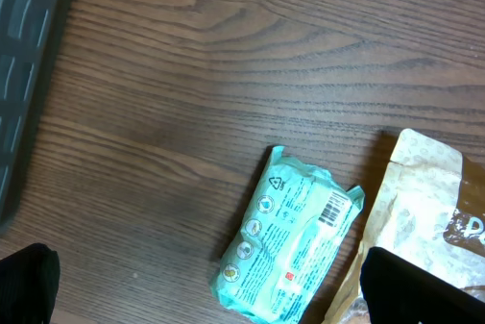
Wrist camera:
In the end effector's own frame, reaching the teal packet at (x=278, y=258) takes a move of 0.05 m right, 0.10 m down and 0.10 m forward.
